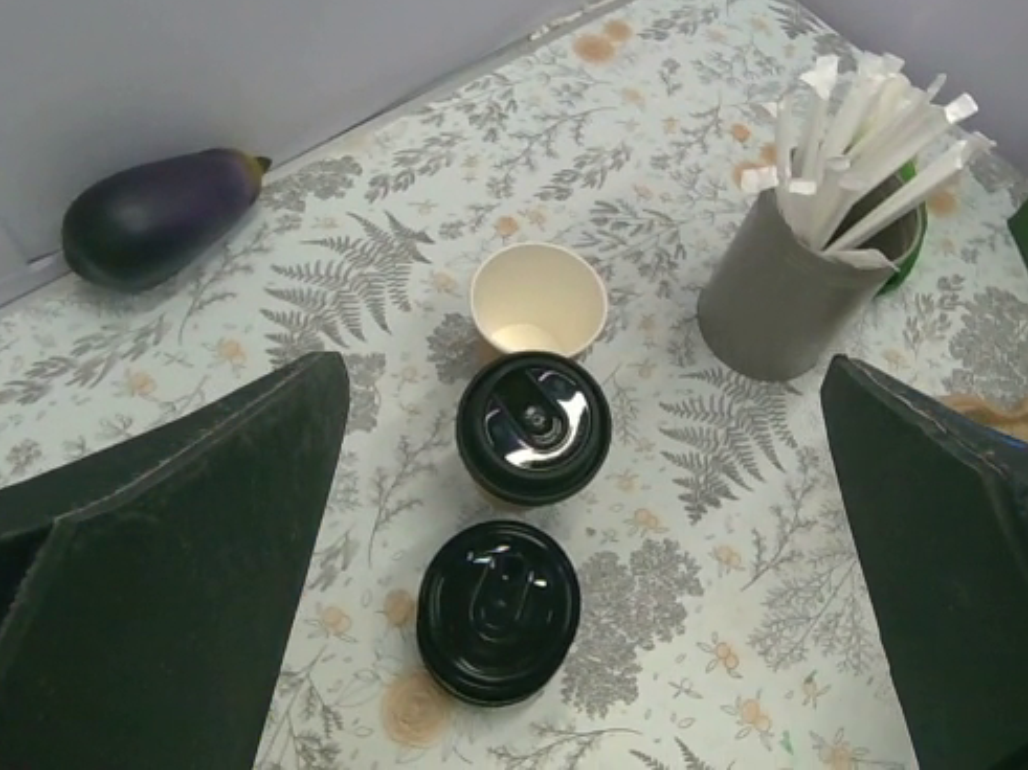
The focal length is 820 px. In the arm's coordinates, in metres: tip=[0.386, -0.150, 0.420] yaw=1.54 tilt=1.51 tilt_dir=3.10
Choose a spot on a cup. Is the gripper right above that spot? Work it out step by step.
Cup: at (537, 298)
Where the gripper would land: (463, 703)
Error right in the image: about 0.025 m
Error up in the image: about 0.245 m
Image right, in the arm's axes = (cos(yaw), sin(yaw)) = (cos(1.54), sin(1.54)) = (0.031, 1.000)
Image up, in the arm's axes = (-sin(yaw), cos(yaw)) = (-1.000, 0.031)
Move = error right * image right + error up * image up = 0.025 * (0.031, 1.000) + 0.245 * (-1.000, 0.031) = (-0.244, 0.033) m
New position = tip + move = (0.386, -0.150) + (-0.244, 0.033) = (0.142, -0.117) m
Length of the move = sqrt((-0.244)^2 + 0.033^2) = 0.246 m
Lined up (within 0.02 m)? 0.246 >= 0.02, so no
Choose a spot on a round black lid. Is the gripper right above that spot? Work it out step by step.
Round black lid: at (499, 597)
Where the gripper would land: (463, 703)
Error right in the image: about 0.015 m
Error up in the image: about 0.053 m
Image right, in the arm's axes = (cos(yaw), sin(yaw)) = (cos(1.54), sin(1.54)) = (0.031, 1.000)
Image up, in the arm's axes = (-sin(yaw), cos(yaw)) = (-1.000, 0.031)
Move = error right * image right + error up * image up = 0.015 * (0.031, 1.000) + 0.053 * (-1.000, 0.031) = (-0.053, 0.017) m
New position = tip + move = (0.386, -0.150) + (-0.053, 0.017) = (0.333, -0.133) m
Length of the move = sqrt((-0.053)^2 + 0.017^2) = 0.056 m
Lined up (within 0.02 m)? 0.056 >= 0.02, so no
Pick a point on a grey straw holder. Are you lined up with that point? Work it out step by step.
Grey straw holder: at (773, 304)
Where the gripper would land: (463, 703)
Error right in the image: about 0.182 m
Error up in the image: about 0.239 m
Image right, in the arm's axes = (cos(yaw), sin(yaw)) = (cos(1.54), sin(1.54)) = (0.031, 1.000)
Image up, in the arm's axes = (-sin(yaw), cos(yaw)) = (-1.000, 0.031)
Move = error right * image right + error up * image up = 0.182 * (0.031, 1.000) + 0.239 * (-1.000, 0.031) = (-0.233, 0.189) m
New position = tip + move = (0.386, -0.150) + (-0.233, 0.189) = (0.153, 0.039) m
Length of the move = sqrt((-0.233)^2 + 0.189^2) = 0.300 m
Lined up (within 0.02 m)? 0.300 >= 0.02, so no
